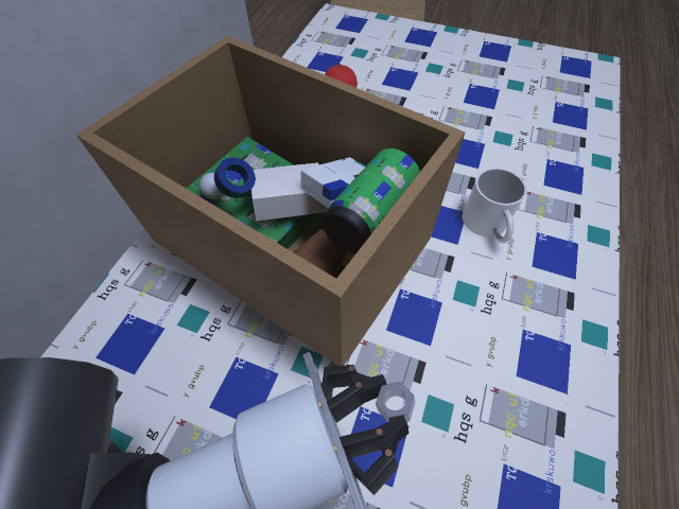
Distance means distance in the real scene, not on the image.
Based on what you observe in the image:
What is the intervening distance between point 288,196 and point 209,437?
12.86 inches

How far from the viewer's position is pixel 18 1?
0.619 m

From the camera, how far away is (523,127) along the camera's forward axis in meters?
0.787

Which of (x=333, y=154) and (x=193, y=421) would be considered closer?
(x=193, y=421)

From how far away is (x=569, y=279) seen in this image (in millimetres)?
601

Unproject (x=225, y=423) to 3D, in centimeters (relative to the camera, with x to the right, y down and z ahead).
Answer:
(-14.5, 21.5, 49.5)

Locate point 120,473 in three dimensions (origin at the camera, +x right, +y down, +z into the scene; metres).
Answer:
(-0.150, 0.150, 0.268)

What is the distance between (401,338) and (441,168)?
245 millimetres

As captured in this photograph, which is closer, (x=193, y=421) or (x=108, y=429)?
(x=108, y=429)

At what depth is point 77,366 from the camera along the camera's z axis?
274mm

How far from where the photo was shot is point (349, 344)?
49.1cm

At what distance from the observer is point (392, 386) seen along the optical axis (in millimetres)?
299

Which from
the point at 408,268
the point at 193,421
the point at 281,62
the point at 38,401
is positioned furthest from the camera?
the point at 408,268

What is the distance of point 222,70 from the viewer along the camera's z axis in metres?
0.582

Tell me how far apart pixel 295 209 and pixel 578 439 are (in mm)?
470

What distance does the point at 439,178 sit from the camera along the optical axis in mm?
464

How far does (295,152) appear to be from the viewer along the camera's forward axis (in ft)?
2.188

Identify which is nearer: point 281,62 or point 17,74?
point 281,62

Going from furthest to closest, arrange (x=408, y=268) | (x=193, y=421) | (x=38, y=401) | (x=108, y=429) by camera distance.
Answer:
(x=408, y=268) → (x=193, y=421) → (x=108, y=429) → (x=38, y=401)

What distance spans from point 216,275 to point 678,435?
152.8cm

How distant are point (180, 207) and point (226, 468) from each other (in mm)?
275

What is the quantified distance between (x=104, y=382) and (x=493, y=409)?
1.446 feet

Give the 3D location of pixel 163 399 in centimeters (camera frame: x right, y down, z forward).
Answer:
(-23.0, 19.0, 51.2)
